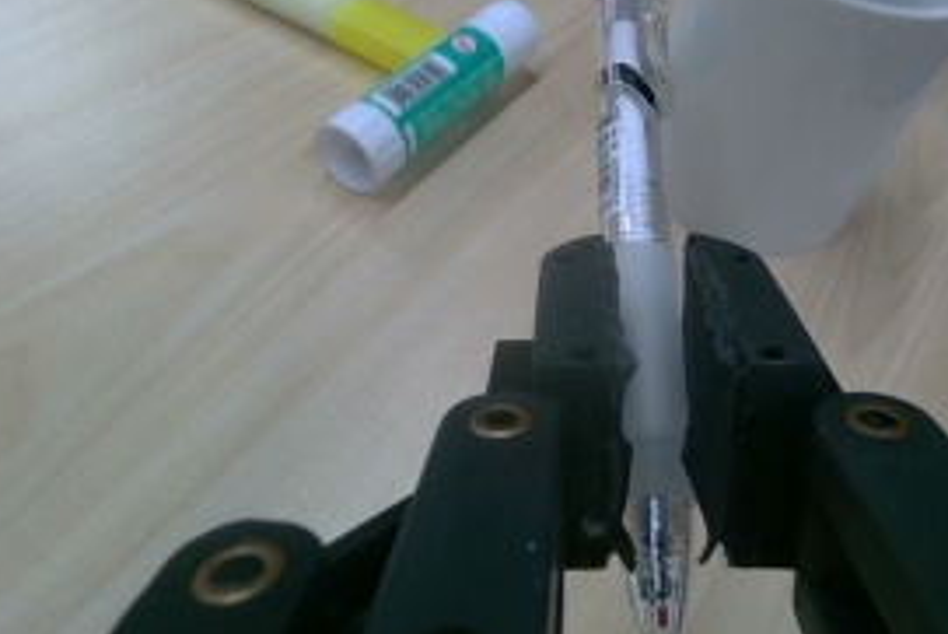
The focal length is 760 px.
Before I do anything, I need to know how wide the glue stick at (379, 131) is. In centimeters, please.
Roughly 2.1 centimeters.
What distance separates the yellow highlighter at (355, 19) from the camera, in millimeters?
Roughly 279 millimeters.
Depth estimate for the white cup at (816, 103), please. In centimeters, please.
Roughly 21.2 centimeters.
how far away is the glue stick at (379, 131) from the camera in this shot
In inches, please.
Roughly 9.1 inches.
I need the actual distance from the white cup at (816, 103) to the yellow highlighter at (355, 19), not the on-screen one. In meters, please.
Roughly 0.169 meters.
